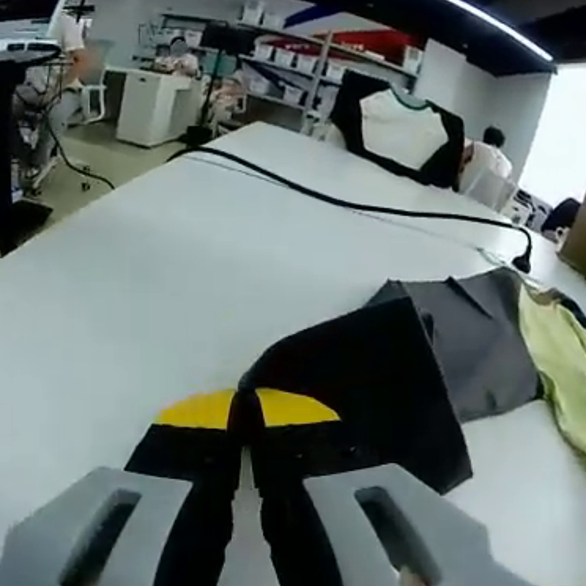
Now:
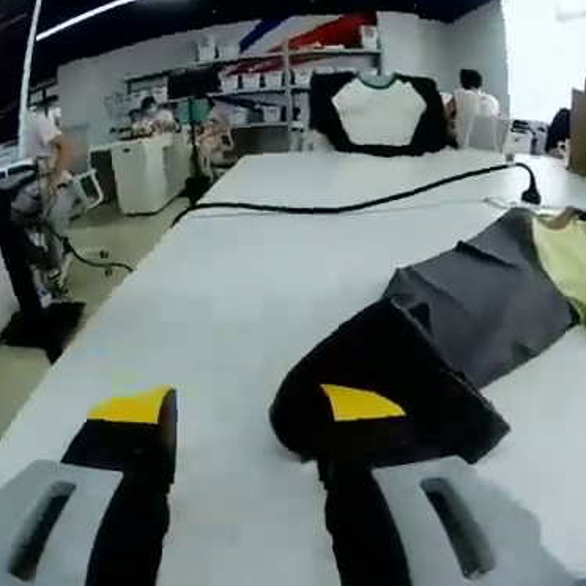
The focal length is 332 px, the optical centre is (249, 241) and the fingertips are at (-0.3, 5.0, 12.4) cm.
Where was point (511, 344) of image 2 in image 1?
[484, 393]
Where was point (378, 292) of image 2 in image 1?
[366, 296]
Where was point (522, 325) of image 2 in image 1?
[495, 379]
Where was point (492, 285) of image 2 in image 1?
[472, 331]
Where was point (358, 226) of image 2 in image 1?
[353, 224]
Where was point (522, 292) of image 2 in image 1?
[499, 348]
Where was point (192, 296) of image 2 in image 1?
[173, 233]
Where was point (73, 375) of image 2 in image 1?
[20, 275]
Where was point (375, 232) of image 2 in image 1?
[369, 237]
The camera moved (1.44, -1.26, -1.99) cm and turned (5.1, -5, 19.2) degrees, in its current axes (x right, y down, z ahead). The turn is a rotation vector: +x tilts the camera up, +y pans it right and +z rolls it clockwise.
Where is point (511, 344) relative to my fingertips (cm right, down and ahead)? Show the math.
In image 1: (484, 393)
Lens distortion: too large to triangulate
Depth by eye ≈ 14.3 cm
Right of the camera ≈ 15.4 cm
Down from the camera ≈ 6.0 cm
Offset = (right, down, depth) − fingertips = (15.4, 6.0, 14.3) − (-0.3, 5.0, 12.4) = (15.7, 1.0, 1.9) cm
Is that point where the fingertips would close? no
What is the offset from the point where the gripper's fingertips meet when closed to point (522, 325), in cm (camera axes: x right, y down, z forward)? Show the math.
In image 1: (495, 379)
Lens distortion: too large to triangulate
Depth by eye ≈ 15.4 cm
Right of the camera ≈ 17.5 cm
Down from the camera ≈ 5.4 cm
Offset = (right, down, depth) − fingertips = (17.5, 5.4, 15.4) − (-0.3, 5.0, 12.4) = (17.8, 0.4, 3.0) cm
Is that point where the fingertips would close? no
